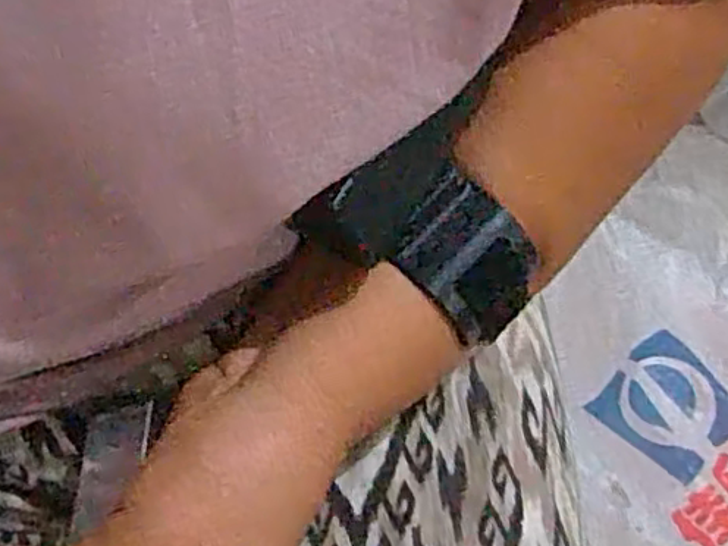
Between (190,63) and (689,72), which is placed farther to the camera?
(689,72)

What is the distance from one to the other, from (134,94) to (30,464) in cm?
16.9

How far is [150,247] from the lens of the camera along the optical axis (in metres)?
0.230

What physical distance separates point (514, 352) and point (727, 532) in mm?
383

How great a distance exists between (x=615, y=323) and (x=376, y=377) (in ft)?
1.638

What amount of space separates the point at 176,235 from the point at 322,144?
0.043 metres

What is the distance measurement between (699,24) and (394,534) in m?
0.197

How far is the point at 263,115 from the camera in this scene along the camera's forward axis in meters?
0.209

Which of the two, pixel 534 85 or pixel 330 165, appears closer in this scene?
pixel 330 165

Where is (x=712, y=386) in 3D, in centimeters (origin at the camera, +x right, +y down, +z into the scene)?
(27.4, 9.0, 71.0)

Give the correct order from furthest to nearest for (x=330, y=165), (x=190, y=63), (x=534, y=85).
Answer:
(x=534, y=85) → (x=330, y=165) → (x=190, y=63)

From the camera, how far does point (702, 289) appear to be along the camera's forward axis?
798mm

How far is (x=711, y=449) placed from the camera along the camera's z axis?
0.690m

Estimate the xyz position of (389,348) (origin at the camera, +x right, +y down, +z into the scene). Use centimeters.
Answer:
(0.8, 2.3, 27.1)

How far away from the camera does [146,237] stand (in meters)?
0.227

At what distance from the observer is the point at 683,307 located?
0.772m

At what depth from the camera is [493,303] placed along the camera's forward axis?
11.09 inches

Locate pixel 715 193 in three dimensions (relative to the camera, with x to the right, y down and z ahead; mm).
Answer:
(317, -72, 821)

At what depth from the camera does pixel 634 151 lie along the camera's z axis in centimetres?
29.8

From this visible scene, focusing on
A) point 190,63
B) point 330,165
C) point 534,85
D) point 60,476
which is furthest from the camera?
point 60,476

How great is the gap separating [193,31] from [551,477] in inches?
9.01

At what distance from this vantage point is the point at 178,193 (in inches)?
8.50
